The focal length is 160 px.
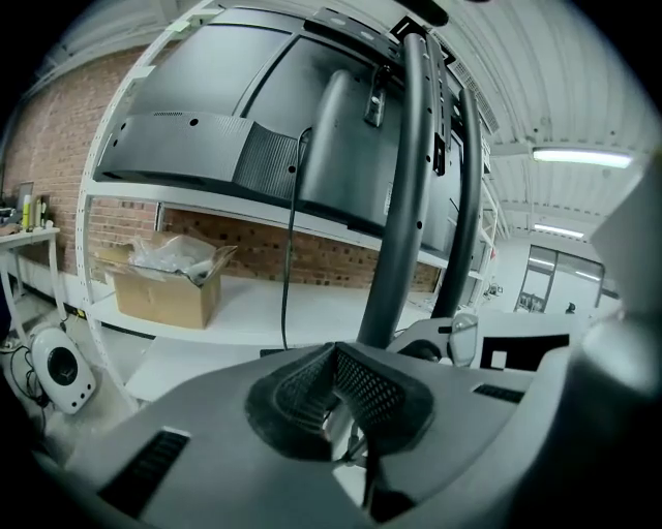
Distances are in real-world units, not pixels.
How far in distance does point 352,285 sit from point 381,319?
4.043ft

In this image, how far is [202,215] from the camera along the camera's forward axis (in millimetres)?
811

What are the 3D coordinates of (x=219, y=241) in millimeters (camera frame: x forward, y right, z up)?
(899, -726, 155)

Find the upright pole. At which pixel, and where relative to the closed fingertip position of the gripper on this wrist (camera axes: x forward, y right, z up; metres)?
(405, 186), offset (0.061, 0.086, 0.151)

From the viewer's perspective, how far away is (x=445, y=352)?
4.28 inches

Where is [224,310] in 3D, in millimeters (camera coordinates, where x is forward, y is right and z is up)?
(537, -416, -181)

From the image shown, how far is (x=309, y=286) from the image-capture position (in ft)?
3.796

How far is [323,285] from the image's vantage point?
1.283 meters

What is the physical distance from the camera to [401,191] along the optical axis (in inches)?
6.85

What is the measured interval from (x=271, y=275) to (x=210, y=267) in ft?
2.016

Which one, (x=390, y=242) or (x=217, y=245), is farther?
(x=217, y=245)

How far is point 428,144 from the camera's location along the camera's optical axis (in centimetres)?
15.8

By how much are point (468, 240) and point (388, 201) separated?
0.195 metres

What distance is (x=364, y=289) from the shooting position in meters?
1.439

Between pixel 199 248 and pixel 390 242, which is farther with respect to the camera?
pixel 199 248

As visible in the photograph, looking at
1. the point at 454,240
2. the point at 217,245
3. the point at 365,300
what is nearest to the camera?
the point at 454,240

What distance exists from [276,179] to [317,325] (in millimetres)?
574

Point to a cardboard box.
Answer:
(166,284)

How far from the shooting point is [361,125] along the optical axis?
0.687ft
